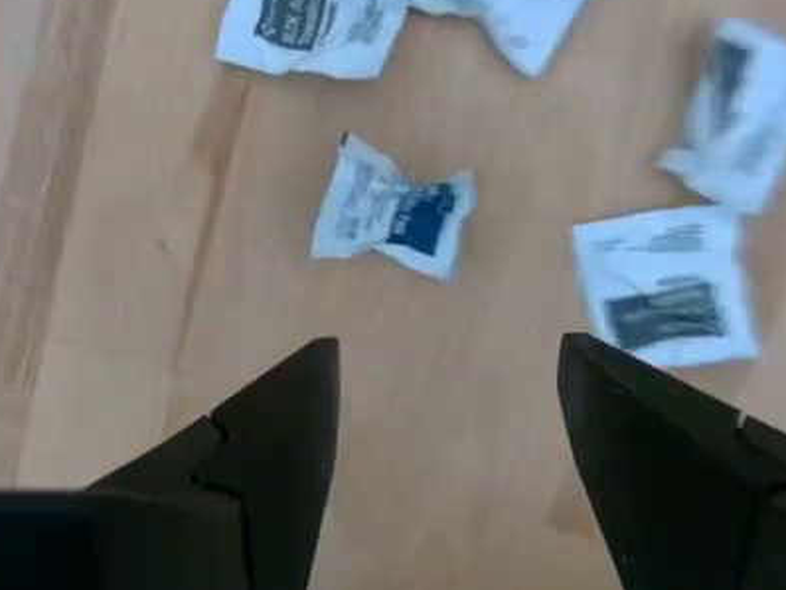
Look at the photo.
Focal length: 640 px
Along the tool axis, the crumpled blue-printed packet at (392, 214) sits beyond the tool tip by 10.1 cm.
